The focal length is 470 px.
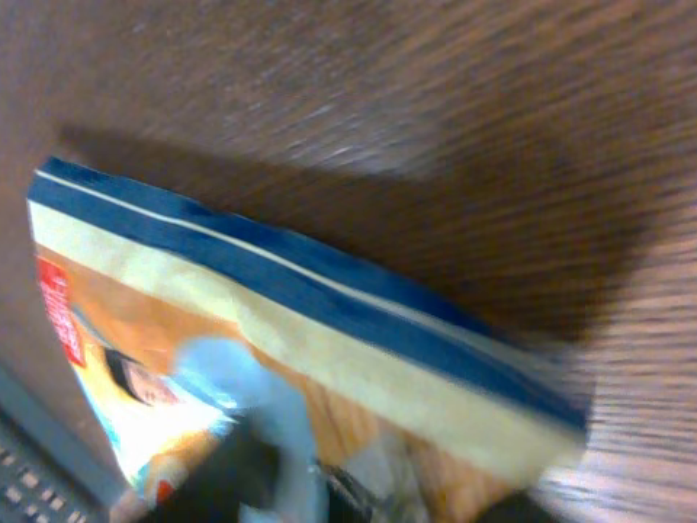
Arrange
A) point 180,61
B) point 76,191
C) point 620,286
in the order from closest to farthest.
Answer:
point 620,286, point 180,61, point 76,191

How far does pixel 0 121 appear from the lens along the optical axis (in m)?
0.138

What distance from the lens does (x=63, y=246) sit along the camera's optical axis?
10.8 cm

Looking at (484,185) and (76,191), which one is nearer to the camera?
(484,185)

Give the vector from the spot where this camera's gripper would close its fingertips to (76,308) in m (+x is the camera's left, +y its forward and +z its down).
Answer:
(0.067, 0.020, -0.023)

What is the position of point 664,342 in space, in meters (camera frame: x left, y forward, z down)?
(-0.044, 0.064, 0.011)

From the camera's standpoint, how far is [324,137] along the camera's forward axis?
76mm

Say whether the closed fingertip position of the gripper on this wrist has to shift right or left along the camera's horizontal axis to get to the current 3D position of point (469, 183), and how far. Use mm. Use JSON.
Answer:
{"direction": "right", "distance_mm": 17}

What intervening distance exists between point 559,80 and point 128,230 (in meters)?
0.083

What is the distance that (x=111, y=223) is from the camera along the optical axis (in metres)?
0.099

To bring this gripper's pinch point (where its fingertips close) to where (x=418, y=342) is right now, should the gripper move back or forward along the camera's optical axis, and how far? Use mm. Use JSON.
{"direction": "back", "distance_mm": 24}

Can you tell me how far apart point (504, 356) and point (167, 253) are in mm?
64

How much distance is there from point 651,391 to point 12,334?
0.410 metres

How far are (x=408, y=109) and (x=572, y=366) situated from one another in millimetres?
48

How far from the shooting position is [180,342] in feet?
0.313

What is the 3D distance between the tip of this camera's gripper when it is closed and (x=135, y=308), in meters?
0.051

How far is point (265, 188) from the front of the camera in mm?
91

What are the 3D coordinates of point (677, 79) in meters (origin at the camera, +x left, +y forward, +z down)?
(-0.033, 0.047, -0.018)

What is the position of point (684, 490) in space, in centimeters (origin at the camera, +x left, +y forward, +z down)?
(-5.7, 7.8, 3.8)

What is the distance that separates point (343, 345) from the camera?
0.244ft

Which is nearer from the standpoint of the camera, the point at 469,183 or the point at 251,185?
the point at 469,183

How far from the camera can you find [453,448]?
0.235ft

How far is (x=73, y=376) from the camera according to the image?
1.043 feet

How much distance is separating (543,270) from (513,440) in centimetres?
2.4

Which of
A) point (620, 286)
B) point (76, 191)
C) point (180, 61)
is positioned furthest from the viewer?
point (76, 191)

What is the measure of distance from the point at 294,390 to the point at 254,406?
0.012m

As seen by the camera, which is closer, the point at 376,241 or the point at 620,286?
the point at 620,286
